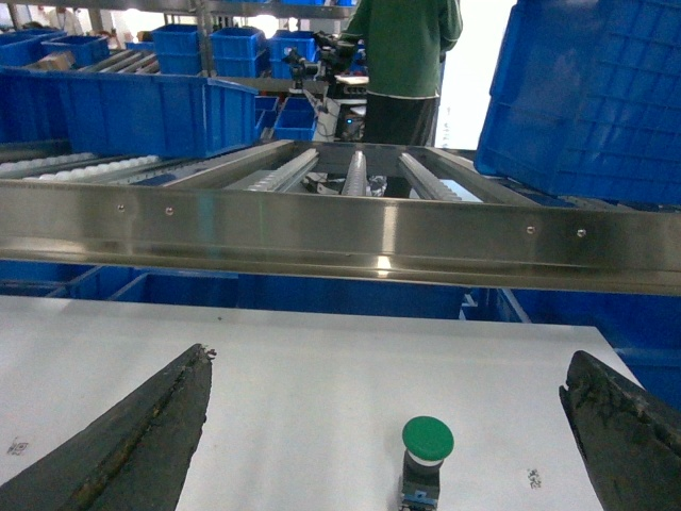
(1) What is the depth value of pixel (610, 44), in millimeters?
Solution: 459
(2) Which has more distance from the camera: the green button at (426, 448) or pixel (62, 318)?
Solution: pixel (62, 318)
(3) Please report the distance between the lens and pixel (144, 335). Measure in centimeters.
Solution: 51.6
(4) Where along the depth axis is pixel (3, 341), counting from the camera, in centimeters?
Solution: 49.7
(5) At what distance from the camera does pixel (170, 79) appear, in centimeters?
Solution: 88.7
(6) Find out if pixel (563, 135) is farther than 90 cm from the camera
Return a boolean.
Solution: False
